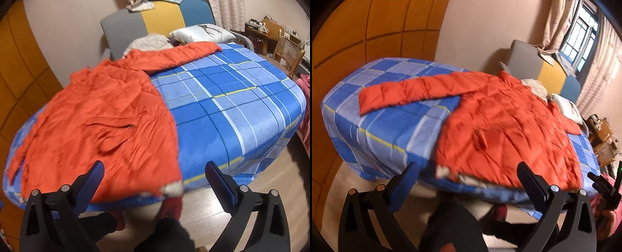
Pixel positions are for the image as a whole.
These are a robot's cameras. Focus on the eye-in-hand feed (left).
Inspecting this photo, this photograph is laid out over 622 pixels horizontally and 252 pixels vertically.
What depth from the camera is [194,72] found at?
37.2cm

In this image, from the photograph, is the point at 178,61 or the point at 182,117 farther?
the point at 178,61

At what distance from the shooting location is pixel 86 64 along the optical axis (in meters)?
1.31

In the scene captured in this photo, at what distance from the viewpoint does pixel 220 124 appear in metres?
0.23

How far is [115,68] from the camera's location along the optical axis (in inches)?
16.97

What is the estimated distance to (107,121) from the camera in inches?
9.58

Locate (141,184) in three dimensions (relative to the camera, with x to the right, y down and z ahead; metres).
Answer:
(-0.018, 0.078, 0.155)

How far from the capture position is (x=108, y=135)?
21.8 cm

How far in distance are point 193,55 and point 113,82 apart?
32.4cm

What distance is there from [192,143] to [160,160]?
0.249 feet

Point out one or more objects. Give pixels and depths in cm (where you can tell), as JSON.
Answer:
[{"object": "wicker chair", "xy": [287, 52]}, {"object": "cream garment", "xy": [151, 42], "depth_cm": 86.0}, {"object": "white pillow", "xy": [202, 32], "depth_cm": 71.2}]

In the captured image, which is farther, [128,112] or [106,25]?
[106,25]

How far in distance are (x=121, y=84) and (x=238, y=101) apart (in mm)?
310

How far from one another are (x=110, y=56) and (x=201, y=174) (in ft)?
3.30

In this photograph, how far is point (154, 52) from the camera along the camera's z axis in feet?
1.45

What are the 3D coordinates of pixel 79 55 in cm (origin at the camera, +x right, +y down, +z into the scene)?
(-94.8, -89.3, 118.9)

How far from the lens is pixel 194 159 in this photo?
201 millimetres

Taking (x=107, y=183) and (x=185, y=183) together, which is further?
(x=185, y=183)
